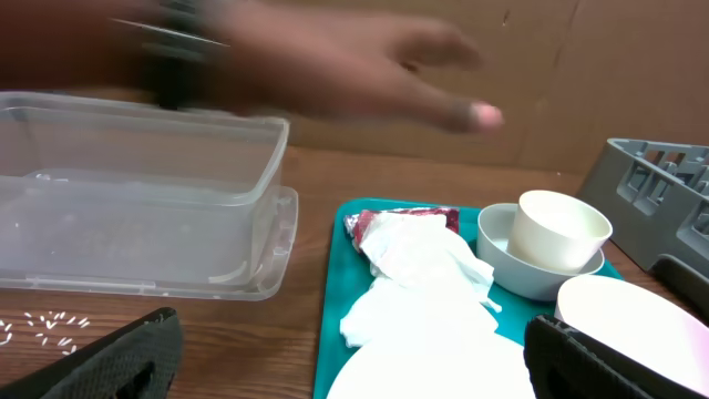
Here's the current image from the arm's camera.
- The white napkin at (432, 283) left or right of gripper?
- Right.
- If the gripper moves 0.09 meters forward, will its fingertips undershoot the white napkin at (432, 283)?
- Yep.
